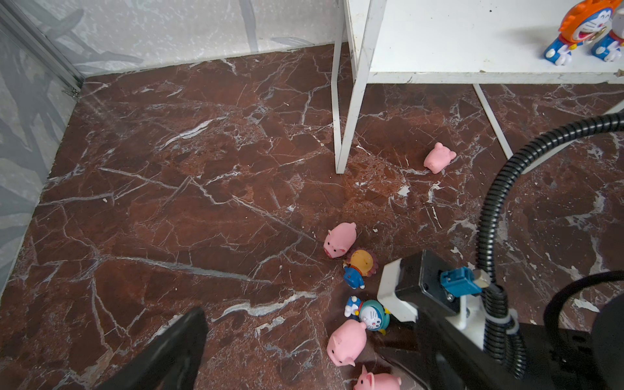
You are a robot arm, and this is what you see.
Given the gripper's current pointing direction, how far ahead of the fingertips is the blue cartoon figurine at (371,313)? roughly 9.7 centimeters
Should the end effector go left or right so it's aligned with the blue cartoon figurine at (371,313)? right
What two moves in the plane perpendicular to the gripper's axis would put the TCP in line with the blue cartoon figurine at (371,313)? right 6.8 centimeters and down 12.8 centimeters
